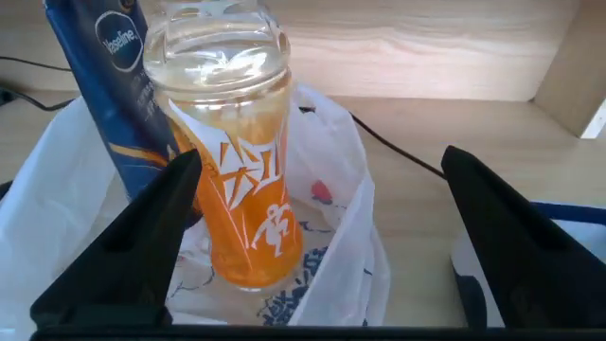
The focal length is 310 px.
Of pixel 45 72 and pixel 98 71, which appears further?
pixel 45 72

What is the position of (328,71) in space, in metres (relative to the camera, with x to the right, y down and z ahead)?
(0.040, -0.149, 0.458)

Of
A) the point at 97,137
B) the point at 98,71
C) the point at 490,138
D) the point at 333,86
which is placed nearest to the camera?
the point at 98,71

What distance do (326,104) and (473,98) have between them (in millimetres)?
299

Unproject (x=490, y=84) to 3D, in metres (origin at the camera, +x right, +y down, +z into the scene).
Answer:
(0.283, -0.131, 0.458)

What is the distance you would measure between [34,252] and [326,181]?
0.210 m

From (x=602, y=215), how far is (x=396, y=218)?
0.138 m

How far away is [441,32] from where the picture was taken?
0.416m

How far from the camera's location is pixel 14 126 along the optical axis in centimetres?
42.0

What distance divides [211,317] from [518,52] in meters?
0.501

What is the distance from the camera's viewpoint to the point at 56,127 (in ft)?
0.656

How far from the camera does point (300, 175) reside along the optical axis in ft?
0.978

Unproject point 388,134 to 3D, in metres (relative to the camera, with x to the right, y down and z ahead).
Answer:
(0.111, -0.048, 0.391)

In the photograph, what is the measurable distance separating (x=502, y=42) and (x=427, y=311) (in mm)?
392

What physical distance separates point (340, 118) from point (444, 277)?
15.9 cm

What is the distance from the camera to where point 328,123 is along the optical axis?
11.54 inches

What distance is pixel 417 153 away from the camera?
359mm

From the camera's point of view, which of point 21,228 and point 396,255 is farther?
point 396,255

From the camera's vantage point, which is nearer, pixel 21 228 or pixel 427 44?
pixel 21 228

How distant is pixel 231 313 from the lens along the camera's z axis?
0.212 meters

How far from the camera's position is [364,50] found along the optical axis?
0.437 m

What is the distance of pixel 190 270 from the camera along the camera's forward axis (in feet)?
0.777

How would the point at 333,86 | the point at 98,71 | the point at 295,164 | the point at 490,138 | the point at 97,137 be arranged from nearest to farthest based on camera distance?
the point at 98,71, the point at 97,137, the point at 295,164, the point at 490,138, the point at 333,86
